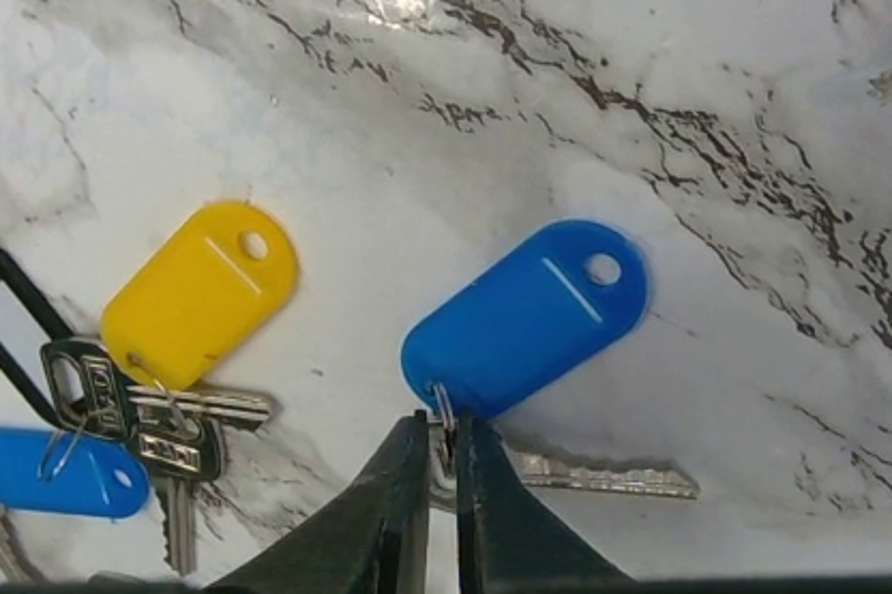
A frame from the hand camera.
Suppose the picture is reflected across a vertical line. Would the blue tag @ (569,290) then sit to the right or left of the yellow tag @ (221,275)?
A: left
B: right
Answer:
A
To shrink the gap between the yellow tag @ (221,275) and the blue tag @ (569,290), which way in the picture should the yellow tag @ (221,275) be slid, right or left?
A: left
B: right
Answer:
B
